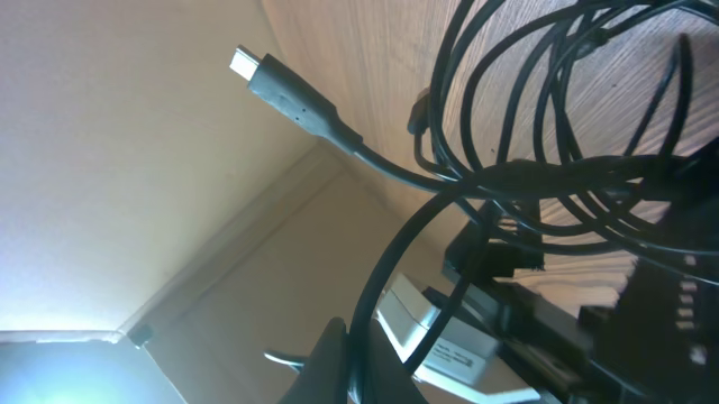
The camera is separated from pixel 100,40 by 17.9 in.
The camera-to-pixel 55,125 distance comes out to 19.2 in.
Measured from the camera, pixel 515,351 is 6.8 in away.
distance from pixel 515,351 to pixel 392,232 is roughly 31.7 in
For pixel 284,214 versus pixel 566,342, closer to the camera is pixel 566,342.
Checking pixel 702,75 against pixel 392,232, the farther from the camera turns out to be pixel 392,232.
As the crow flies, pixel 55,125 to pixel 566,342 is 24.4 in.
